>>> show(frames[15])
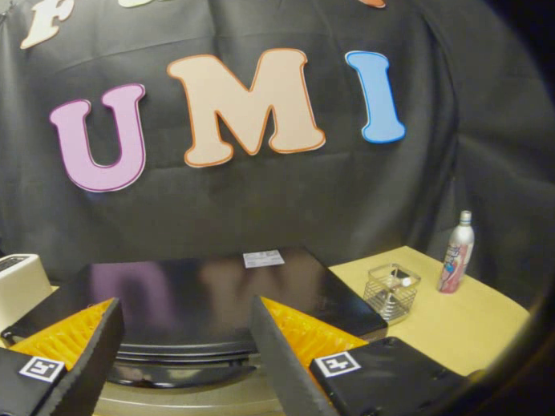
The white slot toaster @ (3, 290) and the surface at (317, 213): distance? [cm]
74.3 cm.

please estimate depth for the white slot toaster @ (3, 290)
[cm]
26.1 cm.

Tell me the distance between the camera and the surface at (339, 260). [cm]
72.6 cm.

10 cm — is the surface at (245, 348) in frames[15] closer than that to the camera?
No.

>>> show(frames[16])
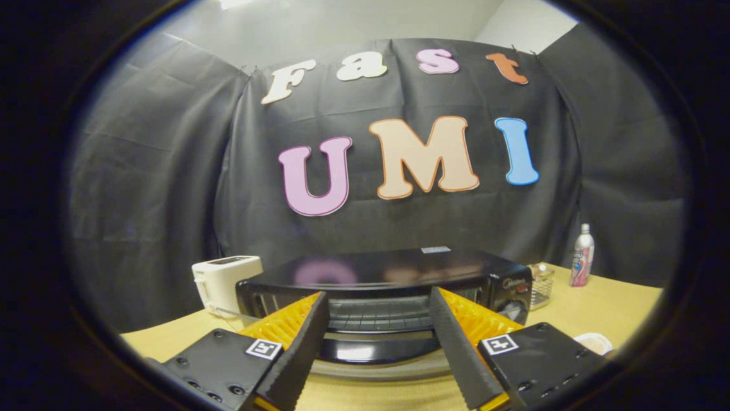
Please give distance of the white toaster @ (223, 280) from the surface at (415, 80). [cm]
101.4 cm.

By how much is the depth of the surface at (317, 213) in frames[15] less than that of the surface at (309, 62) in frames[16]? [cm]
14.8 cm.

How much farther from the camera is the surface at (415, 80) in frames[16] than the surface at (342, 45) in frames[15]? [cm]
10.5 cm.

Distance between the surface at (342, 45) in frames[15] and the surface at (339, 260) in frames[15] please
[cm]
68.7 cm.

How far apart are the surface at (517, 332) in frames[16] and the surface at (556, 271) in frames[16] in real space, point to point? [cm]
70.0 cm.

